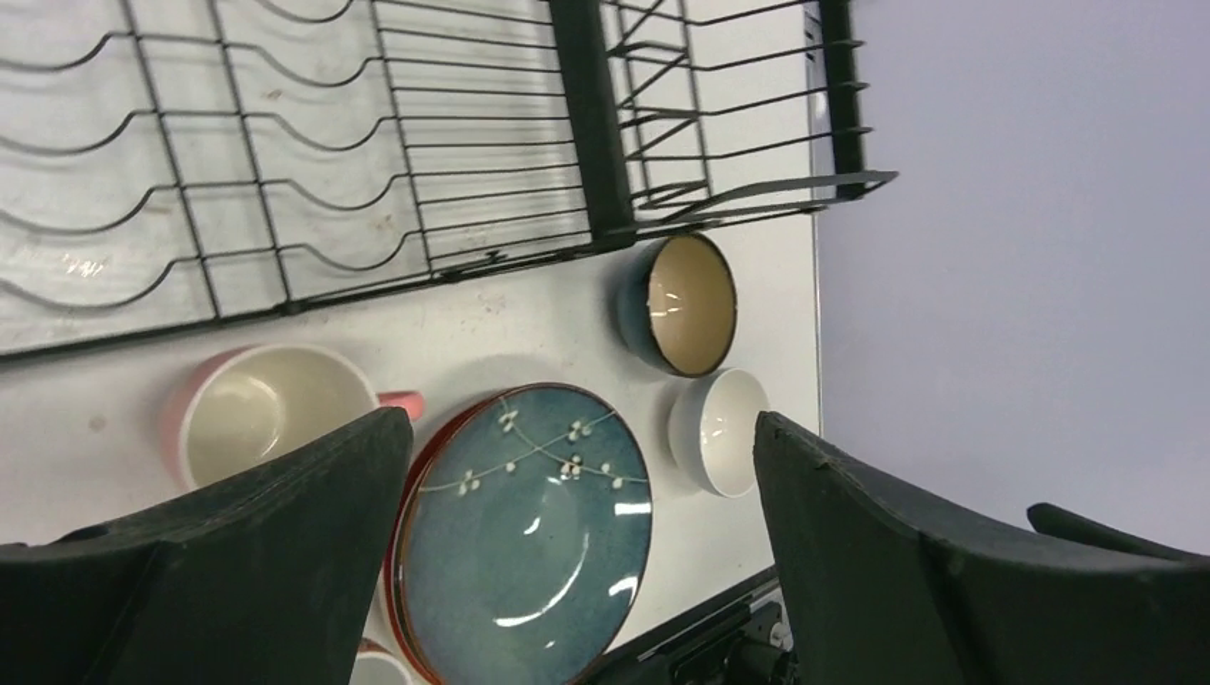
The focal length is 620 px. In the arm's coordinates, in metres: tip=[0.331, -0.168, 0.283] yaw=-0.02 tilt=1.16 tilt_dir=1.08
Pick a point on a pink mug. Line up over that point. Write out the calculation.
Pink mug: pixel (266, 396)
Spot straight below the gripper: (241, 401)
Error right in the picture ≈ 0.012 m
Error up in the picture ≈ 0.002 m
Picture right, in the arm's axes = (cos(yaw), sin(yaw)) = (cos(-0.02), sin(-0.02)) = (1.000, -0.020)
Picture up, in the arm's axes = (-sin(yaw), cos(yaw)) = (0.020, 1.000)
Move = error right · picture right + error up · picture up = 0.012 · (1.000, -0.020) + 0.002 · (0.020, 1.000) = (0.012, 0.002) m
Target = tip + move = (0.331, -0.168) + (0.012, 0.002) = (0.343, -0.166) m
Distance to move = √(0.012² + 0.002²) = 0.012 m
Lined up before moving (within 0.02 m)? 0.012 < 0.02, so yes
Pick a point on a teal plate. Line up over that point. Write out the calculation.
Teal plate: pixel (527, 527)
Spot straight below the gripper: (241, 401)
Error right in the picture ≈ 0.174 m
Error up in the picture ≈ -0.088 m
Picture right, in the arm's axes = (cos(yaw), sin(yaw)) = (cos(-0.02), sin(-0.02)) = (1.000, -0.020)
Picture up, in the arm's axes = (-sin(yaw), cos(yaw)) = (0.020, 1.000)
Move = error right · picture right + error up · picture up = 0.174 · (1.000, -0.020) + (-0.088) · (0.020, 1.000) = (0.172, -0.091) m
Target = tip + move = (0.331, -0.168) + (0.172, -0.091) = (0.503, -0.259) m
Distance to move = √(0.172² + (-0.091)²) = 0.195 m
Lined up before moving (within 0.02 m)? 0.195 ≥ 0.02, so no
